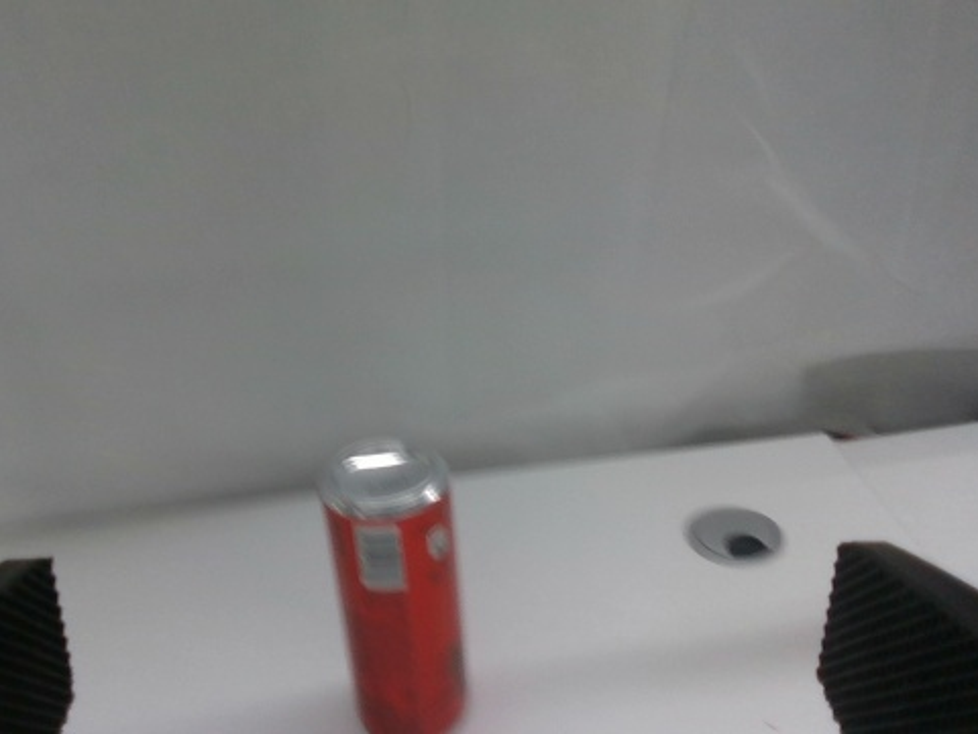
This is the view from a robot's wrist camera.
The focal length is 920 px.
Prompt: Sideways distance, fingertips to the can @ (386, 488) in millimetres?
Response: left 19 mm

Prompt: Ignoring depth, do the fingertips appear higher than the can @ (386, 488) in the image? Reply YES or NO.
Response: NO

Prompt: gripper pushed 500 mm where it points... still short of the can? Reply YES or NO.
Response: NO

